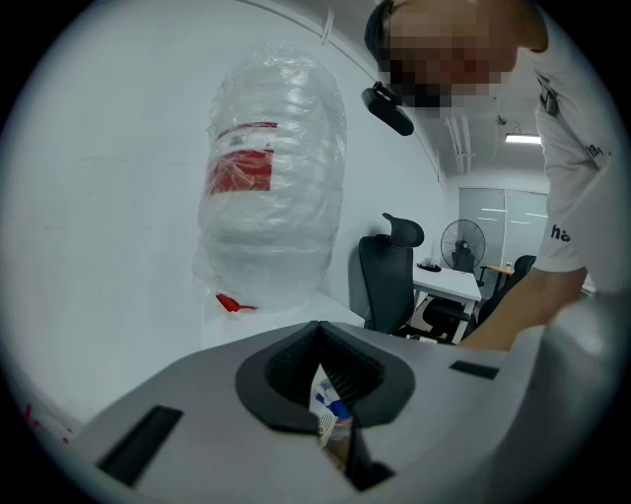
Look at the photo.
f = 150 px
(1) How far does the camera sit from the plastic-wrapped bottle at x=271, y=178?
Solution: About 156mm.
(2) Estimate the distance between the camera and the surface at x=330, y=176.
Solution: About 194mm.
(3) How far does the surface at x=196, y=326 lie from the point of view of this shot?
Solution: About 293mm.
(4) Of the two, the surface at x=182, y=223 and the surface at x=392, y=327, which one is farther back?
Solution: The surface at x=392, y=327.
